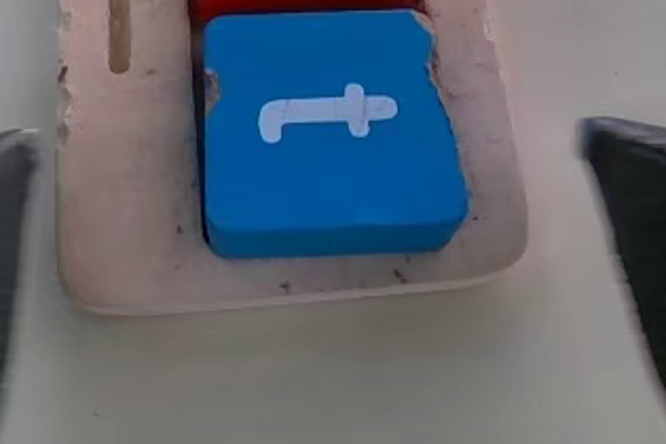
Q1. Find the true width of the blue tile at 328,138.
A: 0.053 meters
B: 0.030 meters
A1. B

